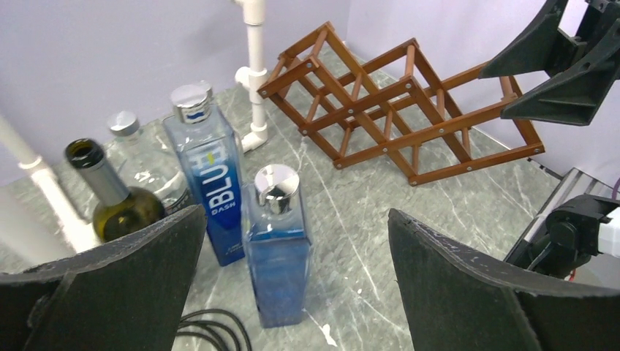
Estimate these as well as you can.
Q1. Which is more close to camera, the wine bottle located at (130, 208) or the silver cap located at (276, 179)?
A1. the silver cap

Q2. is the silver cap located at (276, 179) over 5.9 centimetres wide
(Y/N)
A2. N

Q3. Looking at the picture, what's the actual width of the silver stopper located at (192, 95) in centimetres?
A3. 3.7 centimetres

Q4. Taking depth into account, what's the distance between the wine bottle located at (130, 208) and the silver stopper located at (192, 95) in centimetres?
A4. 14.0 centimetres

